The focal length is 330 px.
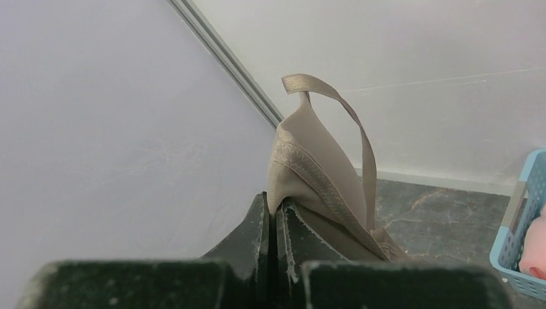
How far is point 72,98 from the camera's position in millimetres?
594

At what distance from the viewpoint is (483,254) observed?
0.518 metres

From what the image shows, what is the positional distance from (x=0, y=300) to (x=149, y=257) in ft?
0.802

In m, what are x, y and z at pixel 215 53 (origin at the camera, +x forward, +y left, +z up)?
(0.749, 0.129, 0.228)

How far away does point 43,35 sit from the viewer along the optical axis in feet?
1.846

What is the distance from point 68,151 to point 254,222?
60.9 cm

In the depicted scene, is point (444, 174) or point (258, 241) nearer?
point (258, 241)

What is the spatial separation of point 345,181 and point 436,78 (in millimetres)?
436

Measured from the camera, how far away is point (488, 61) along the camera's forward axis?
0.435 meters

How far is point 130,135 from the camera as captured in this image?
658 millimetres

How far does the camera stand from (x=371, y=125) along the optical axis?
2.234 feet

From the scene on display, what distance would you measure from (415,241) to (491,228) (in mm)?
126

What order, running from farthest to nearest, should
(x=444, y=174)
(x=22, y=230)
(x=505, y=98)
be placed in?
(x=444, y=174)
(x=22, y=230)
(x=505, y=98)

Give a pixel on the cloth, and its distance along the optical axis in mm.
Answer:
(315, 166), 133 mm

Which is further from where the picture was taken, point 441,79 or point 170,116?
point 170,116

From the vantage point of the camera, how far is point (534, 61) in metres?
0.401

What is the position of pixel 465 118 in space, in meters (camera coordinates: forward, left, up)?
(0.530, -0.313, 0.058)

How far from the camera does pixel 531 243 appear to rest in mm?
442
